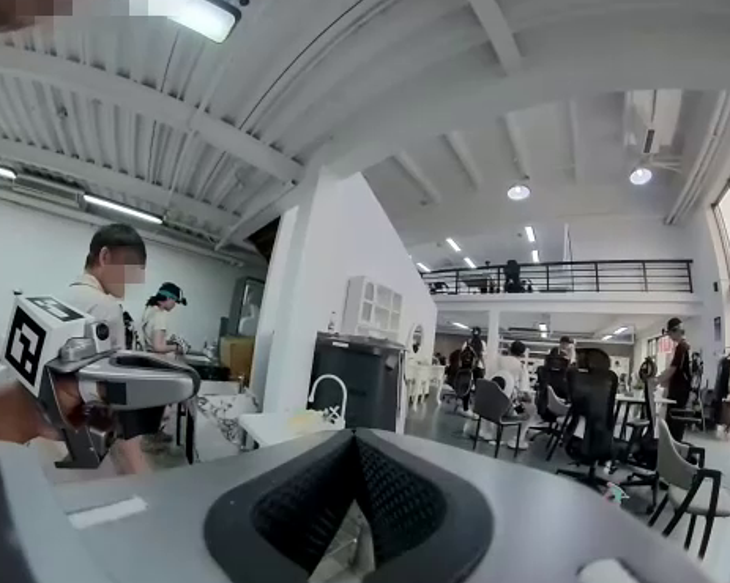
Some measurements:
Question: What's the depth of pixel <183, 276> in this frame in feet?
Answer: 12.2 ft.

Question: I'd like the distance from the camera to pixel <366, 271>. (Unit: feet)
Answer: 11.8 ft.

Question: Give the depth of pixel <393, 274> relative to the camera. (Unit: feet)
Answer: 13.6 ft.

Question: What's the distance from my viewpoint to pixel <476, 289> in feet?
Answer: 24.0 ft.

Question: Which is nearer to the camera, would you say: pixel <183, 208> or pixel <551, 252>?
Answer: Pixel <183, 208>.

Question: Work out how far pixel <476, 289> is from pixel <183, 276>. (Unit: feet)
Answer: 25.5 ft.

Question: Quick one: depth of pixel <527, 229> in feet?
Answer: 23.4 ft.

